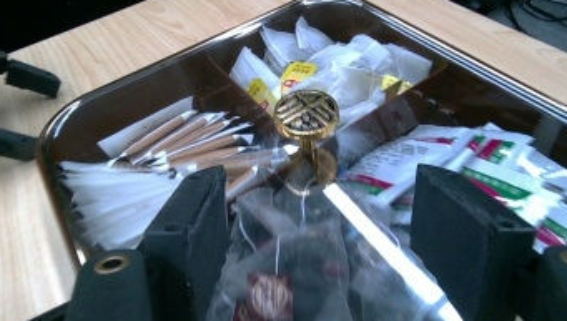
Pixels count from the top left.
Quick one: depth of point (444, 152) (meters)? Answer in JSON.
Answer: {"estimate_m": 0.201}
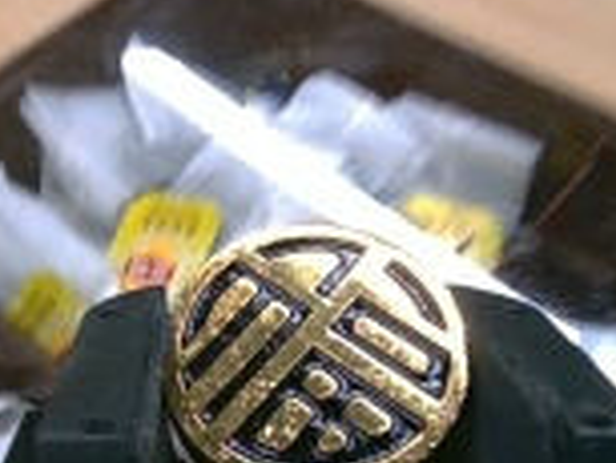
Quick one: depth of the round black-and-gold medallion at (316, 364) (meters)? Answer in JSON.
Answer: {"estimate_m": 0.090}
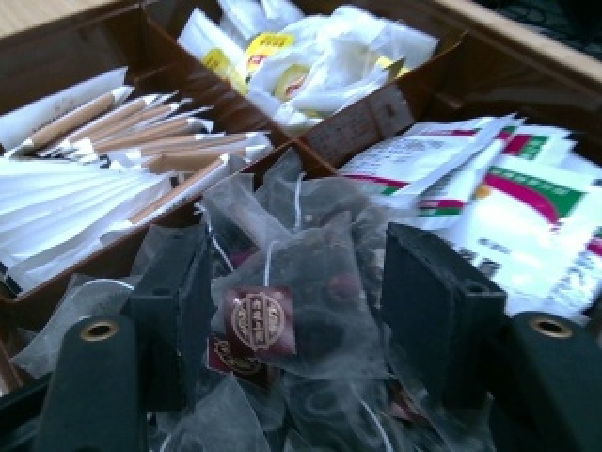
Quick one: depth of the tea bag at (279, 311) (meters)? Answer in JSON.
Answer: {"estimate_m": 0.113}
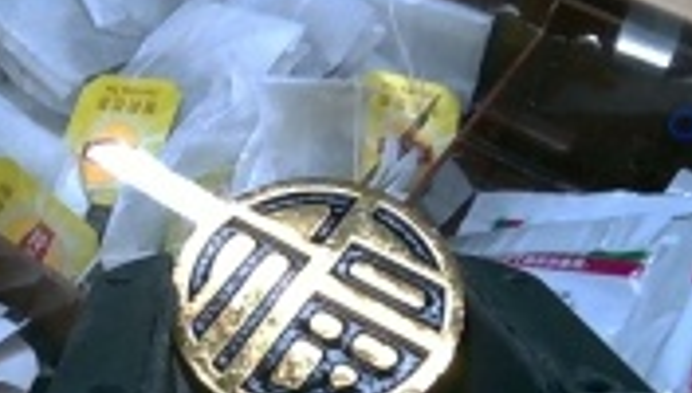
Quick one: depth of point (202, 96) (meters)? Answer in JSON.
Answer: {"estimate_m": 0.186}
